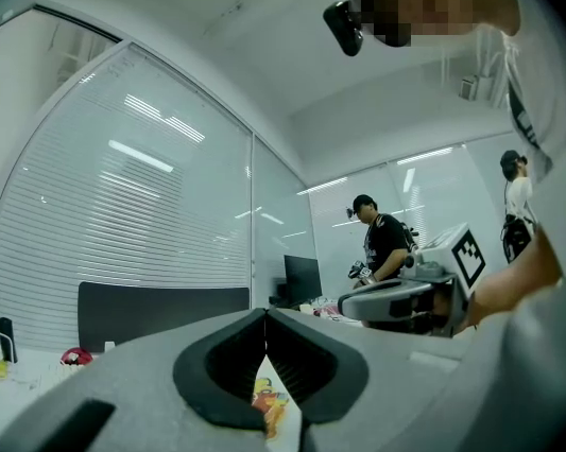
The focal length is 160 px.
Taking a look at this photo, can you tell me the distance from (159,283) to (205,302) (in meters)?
0.225

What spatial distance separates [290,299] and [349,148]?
224.5 cm

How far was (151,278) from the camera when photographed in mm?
496

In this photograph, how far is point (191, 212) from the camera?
73.8 cm

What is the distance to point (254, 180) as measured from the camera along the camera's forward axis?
1278 mm

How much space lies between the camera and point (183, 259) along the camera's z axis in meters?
0.642

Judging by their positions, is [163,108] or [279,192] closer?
[163,108]

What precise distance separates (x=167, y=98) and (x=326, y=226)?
211.4cm

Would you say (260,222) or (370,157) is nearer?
(260,222)

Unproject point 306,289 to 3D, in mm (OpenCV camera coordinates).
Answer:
(201, 524, 1279)

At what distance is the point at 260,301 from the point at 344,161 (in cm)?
214.6

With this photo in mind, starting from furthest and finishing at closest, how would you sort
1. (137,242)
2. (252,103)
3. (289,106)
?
1. (289,106)
2. (252,103)
3. (137,242)

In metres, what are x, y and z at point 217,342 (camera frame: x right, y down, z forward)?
(-0.027, 0.050, 0.055)

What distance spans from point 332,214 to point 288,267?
4.221 ft

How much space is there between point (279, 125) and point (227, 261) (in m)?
2.129

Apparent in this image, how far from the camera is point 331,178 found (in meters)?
2.241

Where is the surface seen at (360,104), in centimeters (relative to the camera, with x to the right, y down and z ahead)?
(135.5, -205.3, 226.4)

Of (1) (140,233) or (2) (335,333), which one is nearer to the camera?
(2) (335,333)

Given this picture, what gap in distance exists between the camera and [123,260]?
1.376 ft

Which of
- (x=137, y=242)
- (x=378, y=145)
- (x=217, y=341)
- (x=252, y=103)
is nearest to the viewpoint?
(x=217, y=341)

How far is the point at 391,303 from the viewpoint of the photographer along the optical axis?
0.140 meters

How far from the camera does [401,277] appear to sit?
201 millimetres

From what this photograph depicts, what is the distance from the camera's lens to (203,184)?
0.842 m
